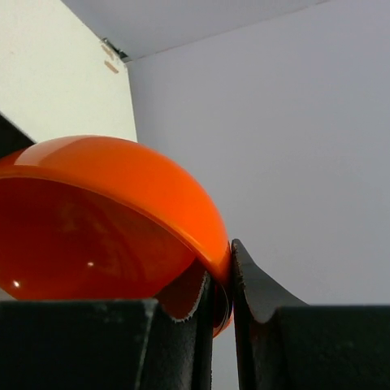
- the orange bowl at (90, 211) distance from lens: 16.5 centimeters
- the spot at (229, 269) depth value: 11.3 centimeters
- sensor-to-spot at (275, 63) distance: 43.6 centimeters
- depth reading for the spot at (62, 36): 31.0 centimeters
